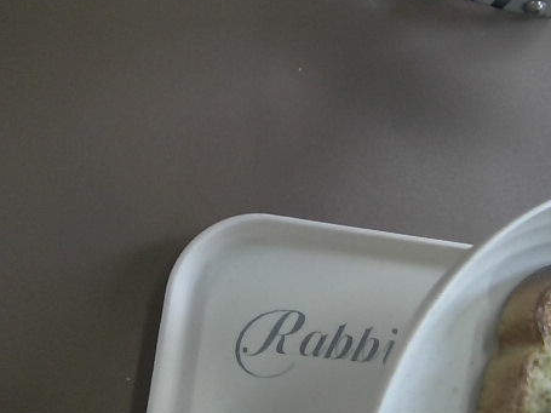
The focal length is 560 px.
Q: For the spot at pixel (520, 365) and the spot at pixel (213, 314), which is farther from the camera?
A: the spot at pixel (213, 314)
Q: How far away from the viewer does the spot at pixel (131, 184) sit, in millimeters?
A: about 231 mm
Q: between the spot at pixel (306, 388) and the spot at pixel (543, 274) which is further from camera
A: the spot at pixel (306, 388)
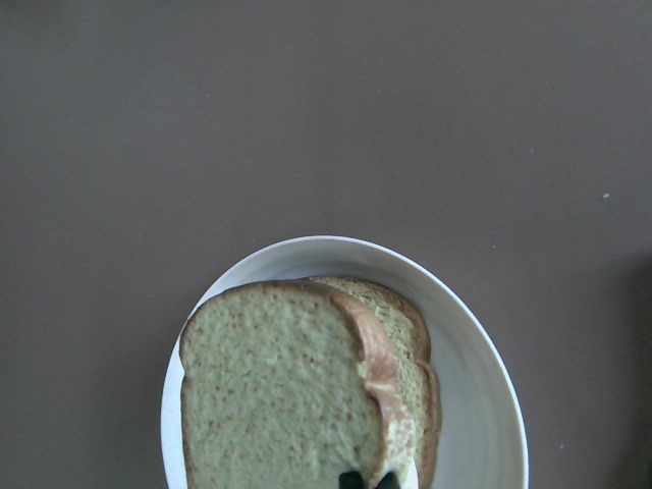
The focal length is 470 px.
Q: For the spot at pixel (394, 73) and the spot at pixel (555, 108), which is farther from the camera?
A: the spot at pixel (394, 73)
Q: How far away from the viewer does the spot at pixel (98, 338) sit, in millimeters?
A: about 359 mm
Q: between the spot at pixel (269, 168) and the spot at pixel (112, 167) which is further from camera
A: the spot at pixel (112, 167)
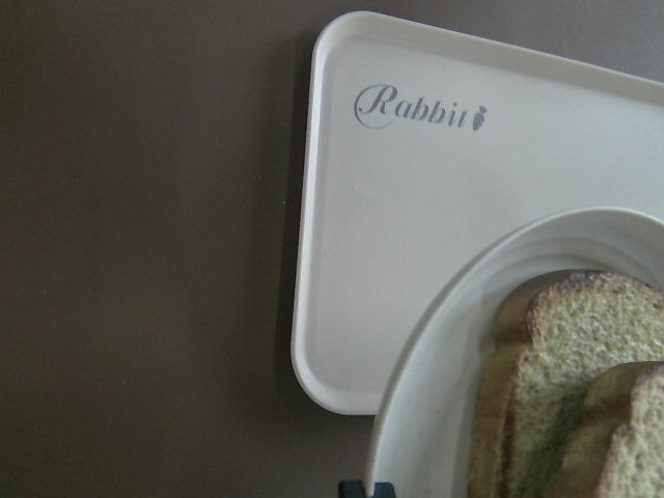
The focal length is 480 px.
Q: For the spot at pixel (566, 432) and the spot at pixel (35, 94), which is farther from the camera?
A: the spot at pixel (35, 94)
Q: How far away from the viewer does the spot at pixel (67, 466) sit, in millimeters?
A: about 230 mm
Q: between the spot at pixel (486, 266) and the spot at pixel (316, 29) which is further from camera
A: the spot at pixel (316, 29)
